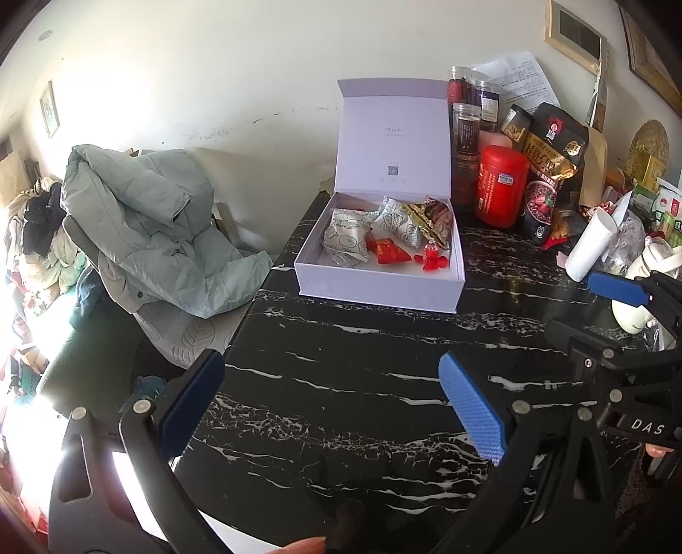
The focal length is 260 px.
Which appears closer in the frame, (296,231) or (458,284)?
(458,284)

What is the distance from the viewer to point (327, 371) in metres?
0.29

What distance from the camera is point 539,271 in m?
0.36

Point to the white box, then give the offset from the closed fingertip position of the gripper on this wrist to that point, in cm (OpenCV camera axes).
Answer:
[375,294], offset (5.6, -0.6, 21.2)

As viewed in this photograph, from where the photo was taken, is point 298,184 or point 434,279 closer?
point 434,279

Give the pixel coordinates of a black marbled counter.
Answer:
(341, 341)

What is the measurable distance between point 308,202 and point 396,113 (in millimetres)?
428

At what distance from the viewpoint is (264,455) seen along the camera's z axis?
217 millimetres

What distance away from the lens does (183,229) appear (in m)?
0.74

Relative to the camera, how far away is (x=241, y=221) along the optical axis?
0.94m

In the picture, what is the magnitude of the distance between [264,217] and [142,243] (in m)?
0.44

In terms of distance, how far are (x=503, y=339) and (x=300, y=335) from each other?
0.27 metres

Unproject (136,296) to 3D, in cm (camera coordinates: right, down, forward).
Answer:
(-56.0, 6.8, 59.2)

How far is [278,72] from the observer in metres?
0.54

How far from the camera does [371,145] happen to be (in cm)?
47.0

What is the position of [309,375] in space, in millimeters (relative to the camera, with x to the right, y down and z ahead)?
(-27, 119, 287)

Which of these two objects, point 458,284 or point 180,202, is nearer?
point 458,284

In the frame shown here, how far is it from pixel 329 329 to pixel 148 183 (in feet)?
2.20

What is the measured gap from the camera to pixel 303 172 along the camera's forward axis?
0.75m
